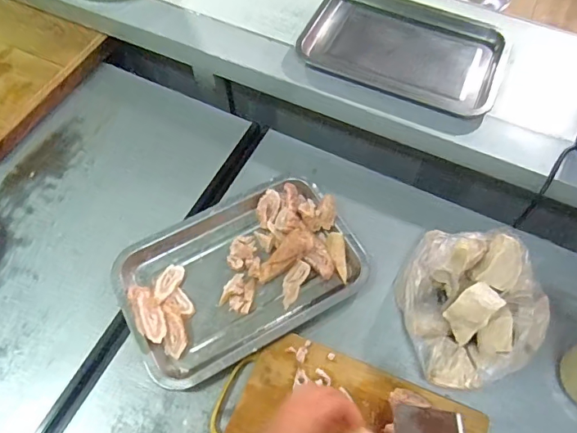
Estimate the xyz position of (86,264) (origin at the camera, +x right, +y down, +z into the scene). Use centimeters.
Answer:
(-27.0, 6.5, 62.9)

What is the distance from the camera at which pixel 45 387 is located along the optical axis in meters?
0.564

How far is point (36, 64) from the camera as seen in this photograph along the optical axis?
76.9 cm

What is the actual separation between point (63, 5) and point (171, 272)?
54.8 cm

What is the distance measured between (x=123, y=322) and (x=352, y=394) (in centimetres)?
30.0

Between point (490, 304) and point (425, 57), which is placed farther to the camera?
point (425, 57)

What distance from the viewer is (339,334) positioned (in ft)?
1.913

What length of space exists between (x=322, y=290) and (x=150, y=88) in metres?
0.474

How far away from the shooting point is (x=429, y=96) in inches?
27.52

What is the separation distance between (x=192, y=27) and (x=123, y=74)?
155 mm

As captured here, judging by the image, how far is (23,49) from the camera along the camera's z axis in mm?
795

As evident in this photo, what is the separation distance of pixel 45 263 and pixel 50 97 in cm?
28.5

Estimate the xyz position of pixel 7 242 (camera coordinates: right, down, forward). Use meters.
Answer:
(-0.385, 0.036, 0.651)

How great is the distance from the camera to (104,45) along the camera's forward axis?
0.823m

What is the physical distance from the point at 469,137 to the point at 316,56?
0.271 meters

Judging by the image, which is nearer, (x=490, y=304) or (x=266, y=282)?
(x=490, y=304)

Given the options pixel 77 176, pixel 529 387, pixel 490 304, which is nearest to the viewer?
pixel 490 304

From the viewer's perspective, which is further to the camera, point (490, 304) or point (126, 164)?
point (126, 164)

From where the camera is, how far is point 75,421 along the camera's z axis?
54.3 cm

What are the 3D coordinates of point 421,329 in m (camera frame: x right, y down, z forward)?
(0.160, 0.136, 0.541)

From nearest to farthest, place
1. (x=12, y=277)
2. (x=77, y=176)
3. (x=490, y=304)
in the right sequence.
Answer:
(x=490, y=304) < (x=12, y=277) < (x=77, y=176)

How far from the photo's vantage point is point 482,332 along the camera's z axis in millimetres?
527

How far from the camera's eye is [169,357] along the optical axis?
0.574m
